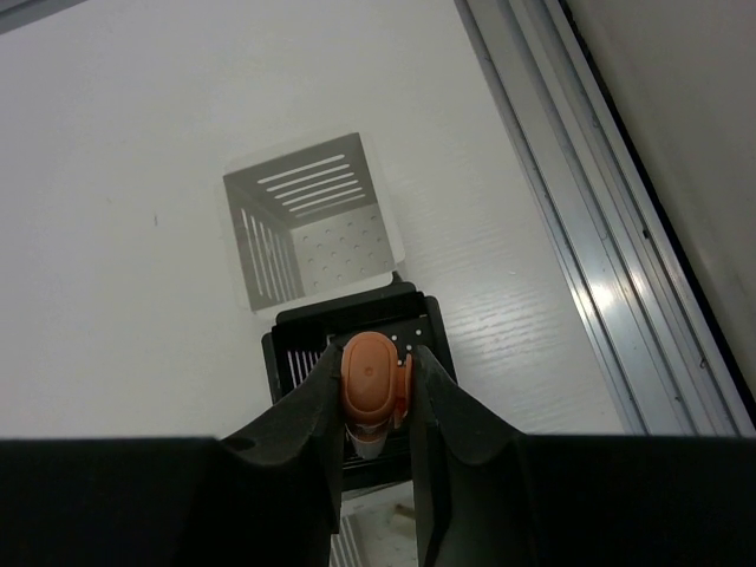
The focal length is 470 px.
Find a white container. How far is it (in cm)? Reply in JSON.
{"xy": [315, 233], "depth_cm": 33.4}
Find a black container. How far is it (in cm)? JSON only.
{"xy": [397, 312], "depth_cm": 23.2}
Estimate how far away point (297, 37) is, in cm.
36.6
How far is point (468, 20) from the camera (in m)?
0.356
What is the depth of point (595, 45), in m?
0.354
